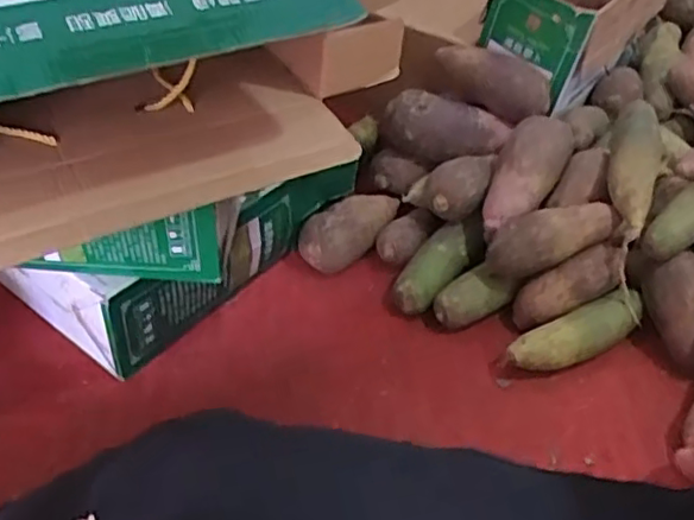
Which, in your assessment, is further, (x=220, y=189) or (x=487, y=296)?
(x=487, y=296)

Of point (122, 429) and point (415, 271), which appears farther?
point (415, 271)

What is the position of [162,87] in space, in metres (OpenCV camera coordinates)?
(-0.166, -0.155, 0.638)

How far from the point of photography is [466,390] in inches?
30.55

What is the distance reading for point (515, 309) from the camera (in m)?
0.835

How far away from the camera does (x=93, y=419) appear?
2.391 ft

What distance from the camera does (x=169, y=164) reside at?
0.584 metres

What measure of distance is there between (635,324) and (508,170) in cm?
23.0

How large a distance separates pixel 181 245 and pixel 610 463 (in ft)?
1.605

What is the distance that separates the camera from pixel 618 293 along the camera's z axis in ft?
2.642

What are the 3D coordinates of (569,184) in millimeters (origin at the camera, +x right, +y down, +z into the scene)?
(265, -90, 844)

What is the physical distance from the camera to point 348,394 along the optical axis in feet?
2.547

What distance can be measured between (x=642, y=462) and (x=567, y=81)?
484 mm

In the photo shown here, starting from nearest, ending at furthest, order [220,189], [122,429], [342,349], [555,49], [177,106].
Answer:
[220,189] → [177,106] → [122,429] → [342,349] → [555,49]

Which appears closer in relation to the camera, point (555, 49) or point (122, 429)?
point (122, 429)

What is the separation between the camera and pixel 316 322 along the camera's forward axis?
83.9cm

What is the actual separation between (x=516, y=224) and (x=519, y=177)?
0.061m

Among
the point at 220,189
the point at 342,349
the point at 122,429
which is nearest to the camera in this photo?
the point at 220,189

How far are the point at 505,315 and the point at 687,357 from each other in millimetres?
201

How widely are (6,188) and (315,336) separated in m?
0.379

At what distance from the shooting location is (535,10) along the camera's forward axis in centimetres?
88.0

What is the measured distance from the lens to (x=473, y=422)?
763mm

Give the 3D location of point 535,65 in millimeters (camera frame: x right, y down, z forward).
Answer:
(248, -256, 935)
